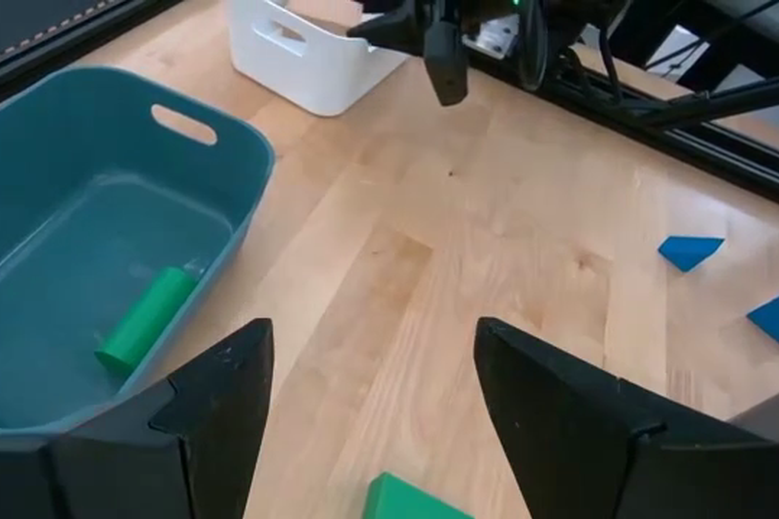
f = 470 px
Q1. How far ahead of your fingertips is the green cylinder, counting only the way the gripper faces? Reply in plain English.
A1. About 12 cm along the axis.

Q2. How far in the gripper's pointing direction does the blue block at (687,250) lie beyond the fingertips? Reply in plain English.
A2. Around 28 cm to go.

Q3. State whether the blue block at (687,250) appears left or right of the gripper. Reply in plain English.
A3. Right for the blue block at (687,250).

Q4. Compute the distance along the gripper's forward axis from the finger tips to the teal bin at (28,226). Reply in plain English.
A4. Estimated 18 cm.

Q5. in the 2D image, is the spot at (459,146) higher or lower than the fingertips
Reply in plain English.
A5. The spot at (459,146) is higher in the 2D image.

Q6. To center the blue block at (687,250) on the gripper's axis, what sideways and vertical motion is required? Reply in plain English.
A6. Shift 29 cm right and 7 cm down.

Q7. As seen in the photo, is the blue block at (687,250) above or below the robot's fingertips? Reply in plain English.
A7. In the photo, the blue block at (687,250) is above the robot's fingertips.

